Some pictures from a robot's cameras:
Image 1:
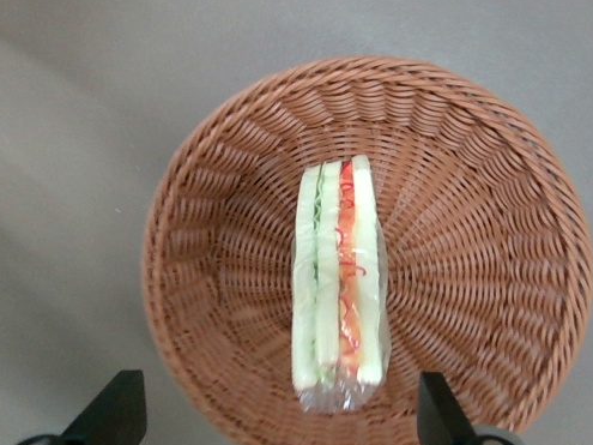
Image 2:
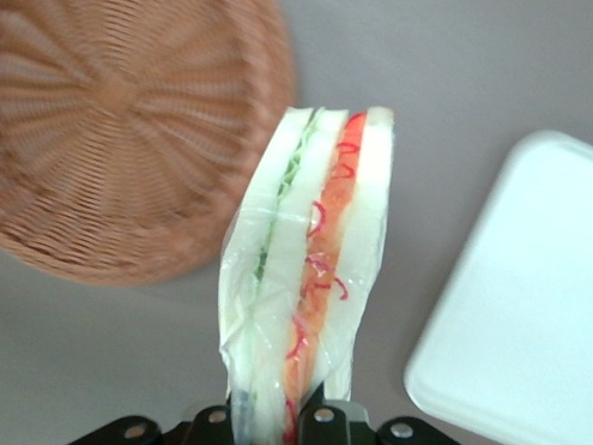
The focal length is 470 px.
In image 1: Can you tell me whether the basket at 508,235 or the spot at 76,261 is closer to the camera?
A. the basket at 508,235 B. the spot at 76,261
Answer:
A.
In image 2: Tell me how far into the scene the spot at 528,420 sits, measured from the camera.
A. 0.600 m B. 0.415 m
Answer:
B.
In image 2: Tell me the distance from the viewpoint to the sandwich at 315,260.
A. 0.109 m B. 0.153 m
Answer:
B.
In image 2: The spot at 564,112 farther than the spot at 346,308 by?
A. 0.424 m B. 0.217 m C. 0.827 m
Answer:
B.
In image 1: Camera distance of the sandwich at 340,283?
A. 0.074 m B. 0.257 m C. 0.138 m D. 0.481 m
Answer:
B.
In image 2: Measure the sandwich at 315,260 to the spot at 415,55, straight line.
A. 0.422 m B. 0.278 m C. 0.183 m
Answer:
B.
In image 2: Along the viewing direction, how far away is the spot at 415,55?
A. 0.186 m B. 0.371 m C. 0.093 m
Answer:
B.
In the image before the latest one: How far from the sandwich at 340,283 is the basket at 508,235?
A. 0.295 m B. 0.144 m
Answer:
B.
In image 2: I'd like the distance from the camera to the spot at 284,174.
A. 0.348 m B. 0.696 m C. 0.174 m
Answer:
C.
